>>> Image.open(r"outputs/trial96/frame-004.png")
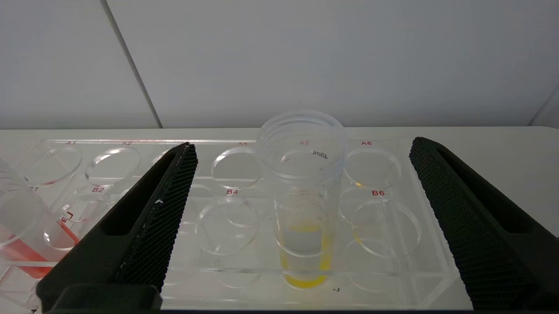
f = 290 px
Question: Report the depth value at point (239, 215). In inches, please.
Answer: 8.2 inches

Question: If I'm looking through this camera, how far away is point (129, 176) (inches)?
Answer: 10.0 inches

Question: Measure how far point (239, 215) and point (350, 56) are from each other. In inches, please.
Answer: 6.6 inches

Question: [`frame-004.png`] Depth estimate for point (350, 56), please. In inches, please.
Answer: 9.9 inches

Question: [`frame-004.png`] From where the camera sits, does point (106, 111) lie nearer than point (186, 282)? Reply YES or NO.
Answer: NO

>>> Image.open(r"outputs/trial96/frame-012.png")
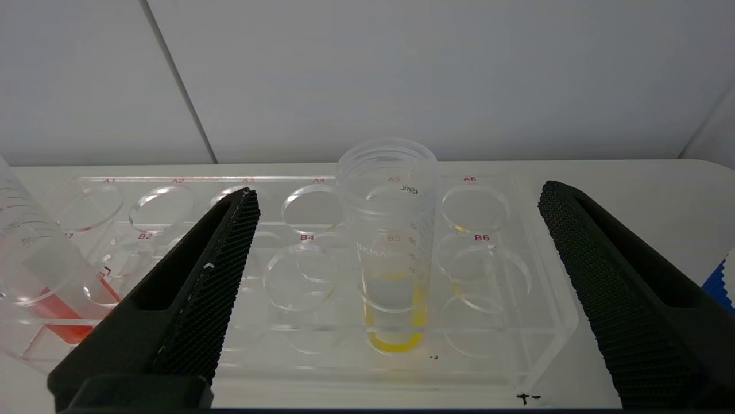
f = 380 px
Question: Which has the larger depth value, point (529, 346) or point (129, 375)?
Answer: point (529, 346)

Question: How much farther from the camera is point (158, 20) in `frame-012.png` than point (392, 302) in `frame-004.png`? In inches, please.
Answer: 2.8 inches

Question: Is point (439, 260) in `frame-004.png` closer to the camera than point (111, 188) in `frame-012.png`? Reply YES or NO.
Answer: YES

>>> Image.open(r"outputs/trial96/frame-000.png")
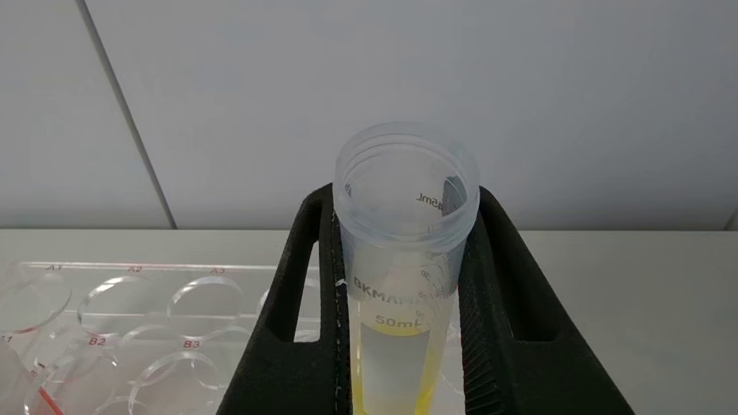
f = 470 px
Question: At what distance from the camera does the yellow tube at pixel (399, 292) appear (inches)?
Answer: 4.3 inches

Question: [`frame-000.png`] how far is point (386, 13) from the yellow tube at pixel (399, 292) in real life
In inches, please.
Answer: 7.0 inches

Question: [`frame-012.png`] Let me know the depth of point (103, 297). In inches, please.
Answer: 6.7 inches

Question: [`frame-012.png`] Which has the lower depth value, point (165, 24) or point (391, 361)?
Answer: point (391, 361)

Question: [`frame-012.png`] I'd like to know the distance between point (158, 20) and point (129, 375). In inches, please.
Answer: 10.0 inches

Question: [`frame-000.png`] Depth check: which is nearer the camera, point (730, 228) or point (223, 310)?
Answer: point (223, 310)

